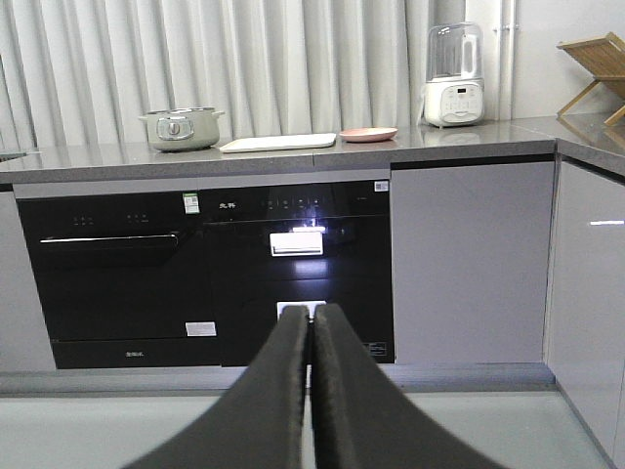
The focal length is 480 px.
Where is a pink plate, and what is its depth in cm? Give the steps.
Position in the image: (367, 134)
Edges: (341, 137), (396, 133)
Span in pixels = √((396 - 341)² + (137 - 133)²) = 55 px
Real span ≈ 18.3 cm
Depth = focal length × real span / span in pixels = 480 × 18.3 / 55 = 159.7 cm
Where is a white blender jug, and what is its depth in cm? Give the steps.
Position in the image: (455, 78)
Edges: (427, 76), (483, 74)
Span in pixels = √((483 - 427)² + (76 - 74)²) = 56 px
Real span ≈ 21.4 cm
Depth = focal length × real span / span in pixels = 480 × 21.4 / 56 = 183.4 cm
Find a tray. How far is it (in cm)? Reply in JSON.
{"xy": [277, 143], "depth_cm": 167.8}
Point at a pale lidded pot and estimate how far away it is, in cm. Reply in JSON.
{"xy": [180, 128], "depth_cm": 163.1}
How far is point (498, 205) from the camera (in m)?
1.434
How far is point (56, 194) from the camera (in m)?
1.534
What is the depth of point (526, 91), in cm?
192.9
